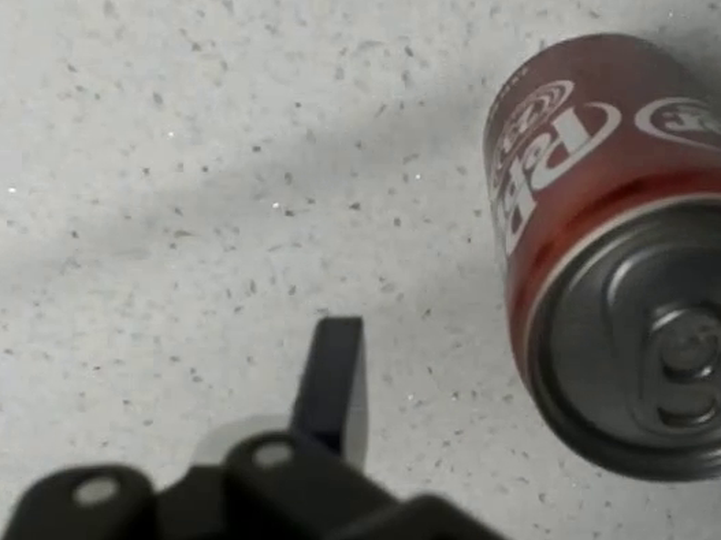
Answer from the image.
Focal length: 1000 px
Q1. How much distance separates the camera from the can at (657, 166)? Give it in cm. No need to be exact. Leave out the unit.
A1. 16

Q2. Need depth of the spot at (701, 142) from the camera. Give it in cm. No need to be exact. Leave out the unit.
A2. 17

Q3. Determine whether the spot at (666, 446) is positioned farther from the camera than the spot at (54, 32).
A3. no

Q4. How far is the spot at (218, 130) from where the picture was taken? Give it in cm. No need to be exact. Leave out the unit.
A4. 26

Q5. Say the depth of the spot at (578, 300). Give it in cm. No need to be exact. Leave out the unit.
A5. 16

Q6. Camera-to-spot at (532, 306) range? Give it in cm. No need to be exact. Leave out the unit.
A6. 16

Q7. distance camera the spot at (409, 40)
Give it in cm. No need to be exact. Leave out the unit.
A7. 24

